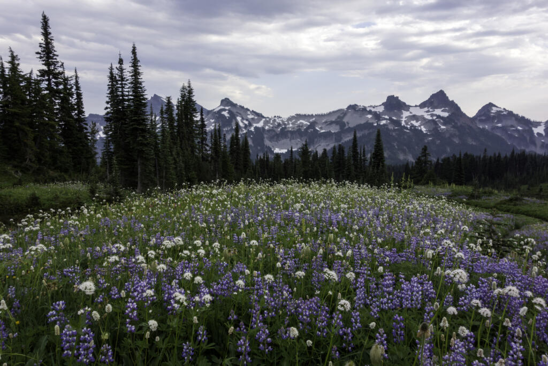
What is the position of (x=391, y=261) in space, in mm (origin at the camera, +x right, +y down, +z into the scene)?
(2570, 1709, 5703)

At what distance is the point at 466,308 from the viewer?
372 cm

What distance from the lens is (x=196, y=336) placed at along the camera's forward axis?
11.2 feet

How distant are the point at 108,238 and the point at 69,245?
3.14 ft

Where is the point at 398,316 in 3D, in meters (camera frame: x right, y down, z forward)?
(1.72, 1.84, 3.58)

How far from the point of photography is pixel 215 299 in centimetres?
408

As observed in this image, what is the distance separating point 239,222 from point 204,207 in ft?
8.98

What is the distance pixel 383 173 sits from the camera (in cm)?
6531

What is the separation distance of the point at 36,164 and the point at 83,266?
44.1 m

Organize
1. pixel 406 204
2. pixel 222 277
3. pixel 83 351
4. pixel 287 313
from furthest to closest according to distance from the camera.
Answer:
pixel 406 204 > pixel 222 277 > pixel 287 313 > pixel 83 351

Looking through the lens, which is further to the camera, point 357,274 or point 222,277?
point 357,274

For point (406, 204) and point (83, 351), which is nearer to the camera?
point (83, 351)

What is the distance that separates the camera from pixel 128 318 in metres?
3.44

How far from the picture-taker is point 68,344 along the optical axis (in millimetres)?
2689

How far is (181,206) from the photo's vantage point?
1157 cm

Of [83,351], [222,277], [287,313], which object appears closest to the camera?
[83,351]

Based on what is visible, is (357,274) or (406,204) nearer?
(357,274)

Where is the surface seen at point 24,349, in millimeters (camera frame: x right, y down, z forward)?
(-2802, 1862, 2926)

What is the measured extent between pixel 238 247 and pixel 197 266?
1596mm

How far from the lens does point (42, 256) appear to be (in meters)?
5.71

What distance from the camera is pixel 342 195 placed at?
13.4 meters

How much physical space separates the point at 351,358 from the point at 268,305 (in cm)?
126

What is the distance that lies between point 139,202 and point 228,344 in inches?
455
